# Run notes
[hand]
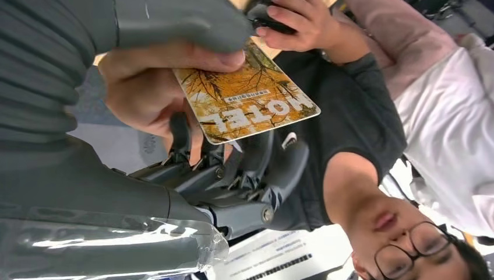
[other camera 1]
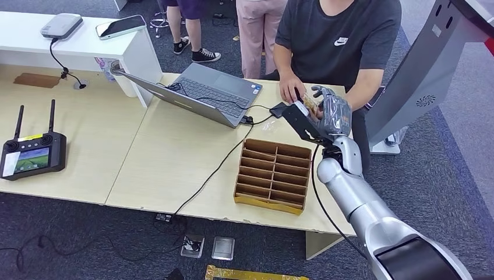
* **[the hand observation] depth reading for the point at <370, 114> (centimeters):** 54.6
